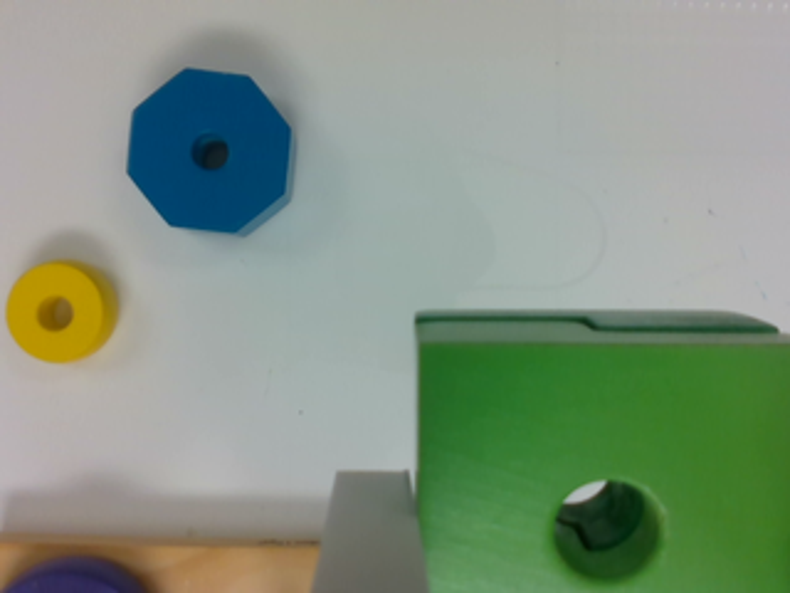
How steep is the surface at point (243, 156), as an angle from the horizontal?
1°

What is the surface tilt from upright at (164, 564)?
89°

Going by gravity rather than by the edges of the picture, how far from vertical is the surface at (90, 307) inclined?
79°

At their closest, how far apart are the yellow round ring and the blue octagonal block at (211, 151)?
4.3 centimeters

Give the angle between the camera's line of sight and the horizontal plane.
88°

